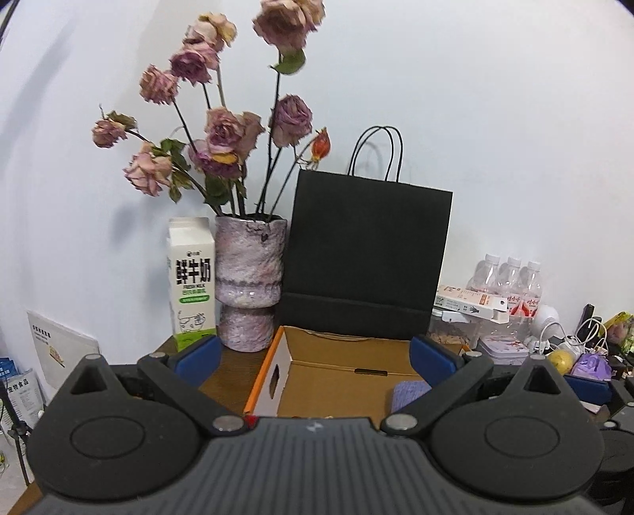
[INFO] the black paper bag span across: 24.5 cm
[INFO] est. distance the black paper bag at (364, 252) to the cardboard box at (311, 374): 21.5 cm
